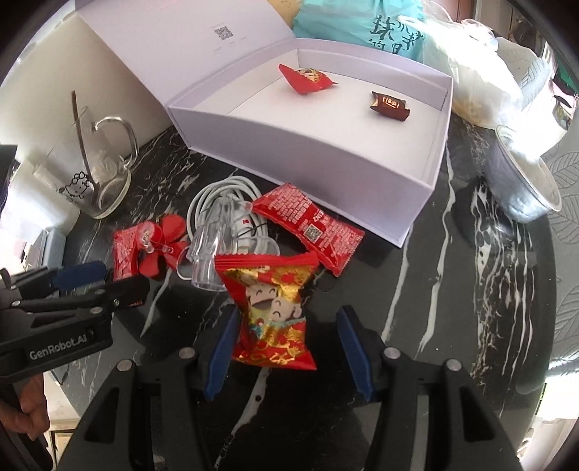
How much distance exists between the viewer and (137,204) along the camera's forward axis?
0.608 ft

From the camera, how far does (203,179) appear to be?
18.8cm

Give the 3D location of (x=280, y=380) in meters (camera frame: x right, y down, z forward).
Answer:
(-0.004, 0.084, 0.116)

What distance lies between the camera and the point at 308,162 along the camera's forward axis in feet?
0.429

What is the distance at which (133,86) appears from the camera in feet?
0.504

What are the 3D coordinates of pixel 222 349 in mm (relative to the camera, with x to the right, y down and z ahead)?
(-27, 44, 82)

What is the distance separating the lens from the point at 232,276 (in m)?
0.105

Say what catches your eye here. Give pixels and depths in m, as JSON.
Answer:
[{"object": "candy bag", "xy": [273, 311], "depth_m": 0.107}, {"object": "red wrapped candy", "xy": [304, 78], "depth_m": 0.208}, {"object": "black marble table", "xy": [452, 272], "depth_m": 0.130}, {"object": "white box", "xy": [325, 159], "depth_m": 0.119}, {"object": "counter", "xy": [415, 275], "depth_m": 0.133}, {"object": "brown wrapped candy", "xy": [389, 105], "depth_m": 0.194}]

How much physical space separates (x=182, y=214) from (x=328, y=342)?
0.149m

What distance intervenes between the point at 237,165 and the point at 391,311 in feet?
0.552

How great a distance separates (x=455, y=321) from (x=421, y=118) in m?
0.228

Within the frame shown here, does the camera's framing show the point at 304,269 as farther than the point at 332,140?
No

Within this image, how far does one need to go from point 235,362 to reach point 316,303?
0.063m

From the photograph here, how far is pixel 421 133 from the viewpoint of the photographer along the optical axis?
0.192 metres

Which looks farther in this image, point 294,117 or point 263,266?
point 294,117

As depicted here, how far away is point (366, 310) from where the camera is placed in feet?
0.421

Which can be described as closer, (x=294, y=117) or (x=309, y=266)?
(x=309, y=266)

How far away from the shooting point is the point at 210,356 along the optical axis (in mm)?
73
